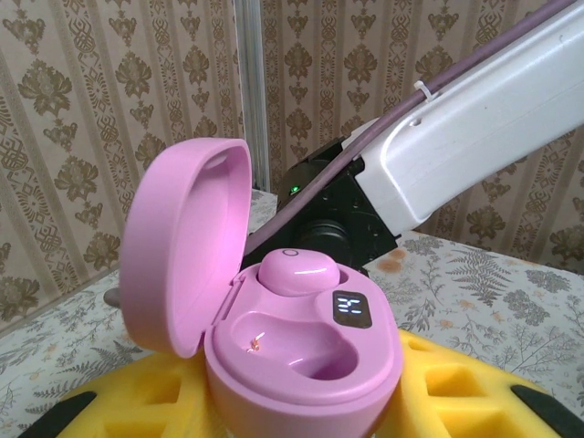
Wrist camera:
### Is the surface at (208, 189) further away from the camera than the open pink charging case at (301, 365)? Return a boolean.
true

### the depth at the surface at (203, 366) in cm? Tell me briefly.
Estimated at 7.2 cm.

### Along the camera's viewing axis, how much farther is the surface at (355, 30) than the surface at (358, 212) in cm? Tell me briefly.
About 46.2 cm.

